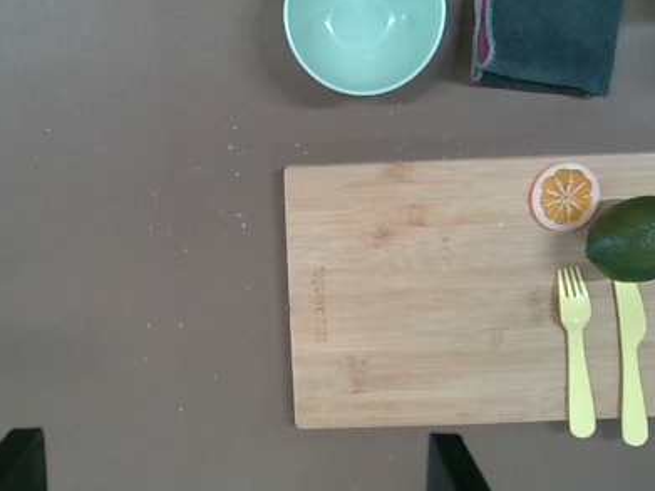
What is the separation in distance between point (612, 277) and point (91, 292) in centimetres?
44.2

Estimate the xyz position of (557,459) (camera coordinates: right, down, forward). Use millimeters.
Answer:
(213, 199, 627)

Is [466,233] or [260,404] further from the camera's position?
[260,404]

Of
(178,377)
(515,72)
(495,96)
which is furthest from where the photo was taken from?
(178,377)

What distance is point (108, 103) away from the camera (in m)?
0.54

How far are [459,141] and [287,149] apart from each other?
14.6 cm

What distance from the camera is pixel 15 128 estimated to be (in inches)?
21.13

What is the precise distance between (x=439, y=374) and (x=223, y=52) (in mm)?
337

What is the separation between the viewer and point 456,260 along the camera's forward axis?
0.56 metres

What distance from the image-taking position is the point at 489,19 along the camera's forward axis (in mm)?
502

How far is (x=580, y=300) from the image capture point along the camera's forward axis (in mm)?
565

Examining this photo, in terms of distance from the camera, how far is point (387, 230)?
555 mm

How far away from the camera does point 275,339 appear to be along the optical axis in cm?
59.0

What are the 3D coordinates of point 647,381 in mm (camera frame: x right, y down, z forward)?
(282, 120, 596)

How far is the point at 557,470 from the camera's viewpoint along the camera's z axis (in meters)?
0.63

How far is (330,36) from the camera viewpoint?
515 millimetres

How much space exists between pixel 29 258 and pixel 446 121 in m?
0.39

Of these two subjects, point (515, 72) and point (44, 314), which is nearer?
point (515, 72)

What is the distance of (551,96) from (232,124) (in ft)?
0.88

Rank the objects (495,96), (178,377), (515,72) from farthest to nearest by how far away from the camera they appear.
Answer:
(178,377)
(495,96)
(515,72)

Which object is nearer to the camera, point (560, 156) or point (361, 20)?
point (361, 20)

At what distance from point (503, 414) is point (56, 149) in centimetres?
46.0

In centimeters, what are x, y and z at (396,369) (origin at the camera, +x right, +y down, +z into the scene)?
(6.0, 10.9, 58.6)
